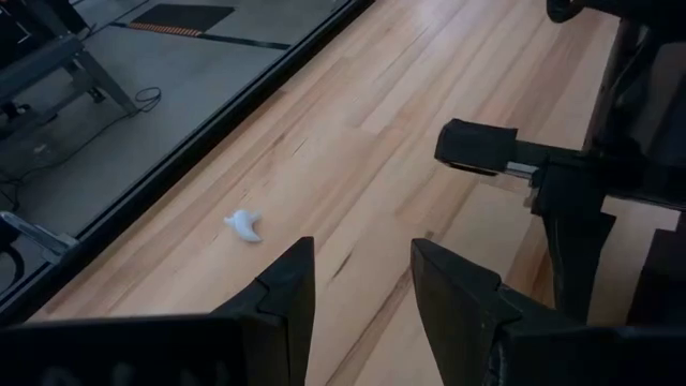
TCP to the small white ghost along tool axis	15.7 centimetres
left or right the small white ghost	Left
